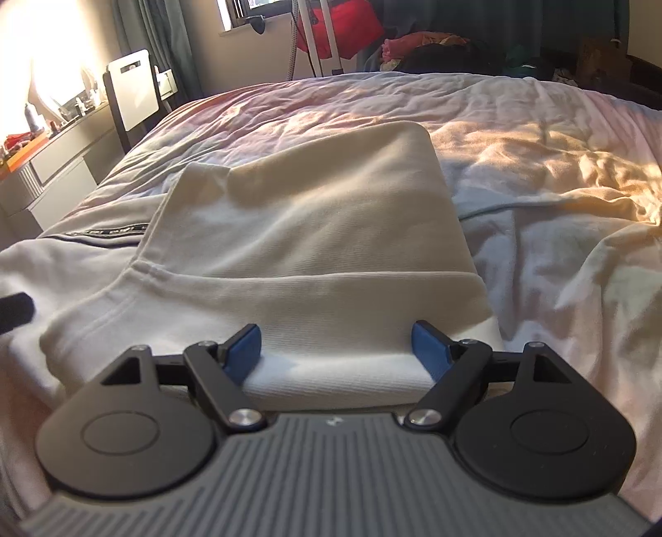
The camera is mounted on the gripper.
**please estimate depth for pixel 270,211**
Approx. 10.1 inches.

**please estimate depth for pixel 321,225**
Approx. 8.5 inches.

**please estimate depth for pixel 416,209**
Approx. 8.1 inches.

